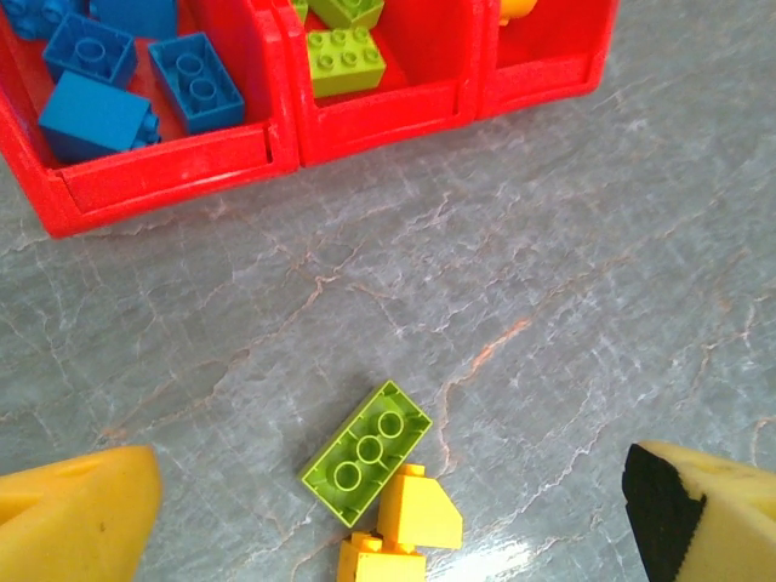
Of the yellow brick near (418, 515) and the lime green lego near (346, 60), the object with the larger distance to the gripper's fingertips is the lime green lego.
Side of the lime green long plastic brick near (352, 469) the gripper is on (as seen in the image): right
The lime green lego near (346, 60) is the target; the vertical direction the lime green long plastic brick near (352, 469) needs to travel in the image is up.
